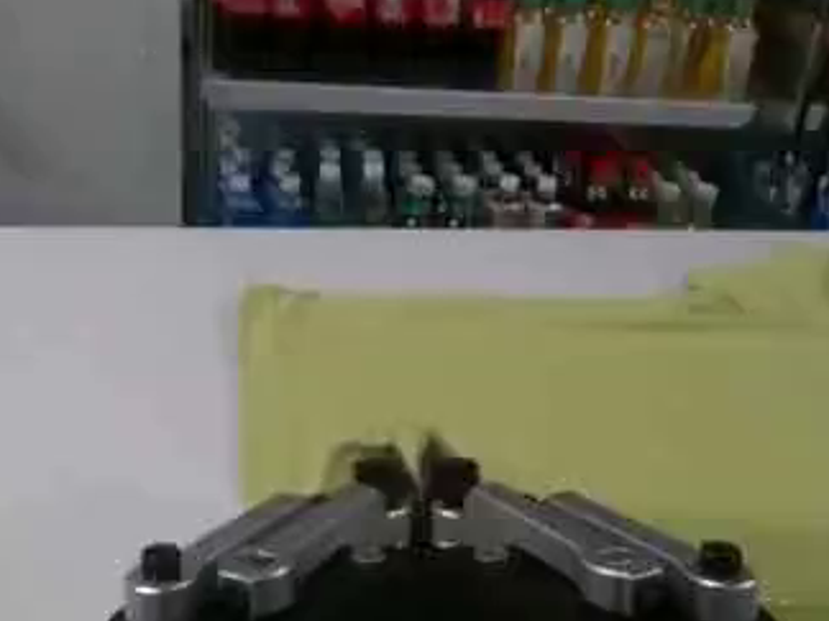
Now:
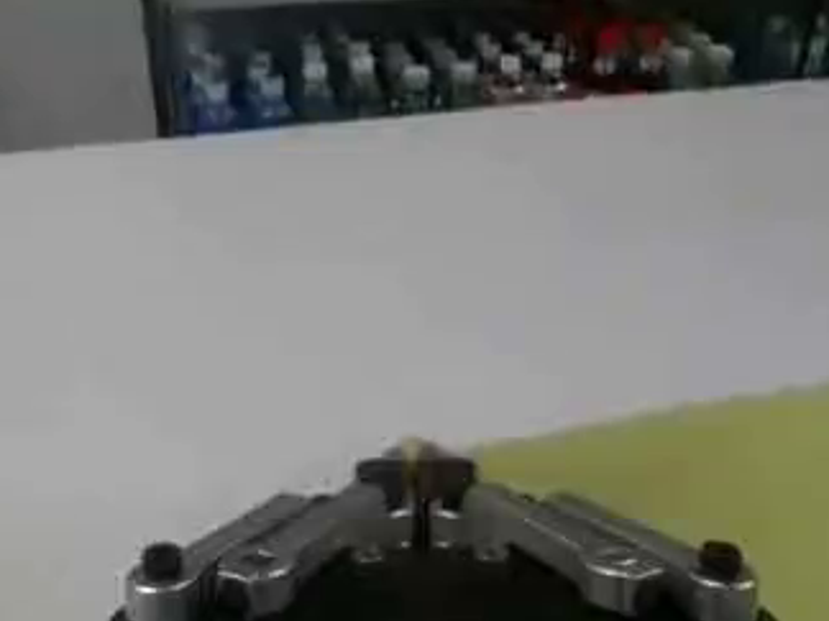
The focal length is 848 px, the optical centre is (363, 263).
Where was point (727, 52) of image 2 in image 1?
[712, 190]
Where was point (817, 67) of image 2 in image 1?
[795, 212]
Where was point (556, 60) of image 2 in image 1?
[551, 182]
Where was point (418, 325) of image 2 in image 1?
[328, 391]
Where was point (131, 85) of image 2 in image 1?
[165, 169]
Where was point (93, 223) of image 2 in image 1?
[103, 290]
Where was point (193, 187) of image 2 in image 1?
[184, 270]
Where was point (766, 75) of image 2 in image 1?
[746, 214]
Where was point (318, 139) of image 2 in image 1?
[292, 241]
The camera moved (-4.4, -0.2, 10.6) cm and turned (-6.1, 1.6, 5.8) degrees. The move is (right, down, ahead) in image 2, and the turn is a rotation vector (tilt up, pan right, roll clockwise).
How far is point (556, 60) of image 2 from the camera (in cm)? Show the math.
Same point in image 1: (551, 182)
Lens distortion: small
With the camera's turn undone = (551, 182) rotated by (6.1, -1.6, -5.8) degrees = (515, 73)
Shift in x = 515 - 556 = -41 px
Pixels from centre = 515 - 363 = 152 px
Depth = (focal length * move right - pixels from centre * move ahead) / shift = (848 * (-4.4) - 152 * 10.6) / (-41) = (-3731.2 - 1611.2) / (-41) = -5342.4 / (-41) = 130.3 cm
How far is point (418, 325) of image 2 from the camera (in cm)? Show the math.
Same point in image 1: (328, 391)
Lens distortion: small
With the camera's turn undone = (328, 391) rotated by (6.1, -1.6, -5.8) degrees = (313, 304)
Shift in x = 313 - 418 = -105 px
Pixels from centre = 313 - 363 = -50 px
Depth = (focal length * move right - pixels from centre * move ahead) / shift = (848 * (-4.4) - (-50) * 10.6) / (-105) = (-3731.2 - (-530)) / (-105) = -3201.2 / (-105) = 30.5 cm
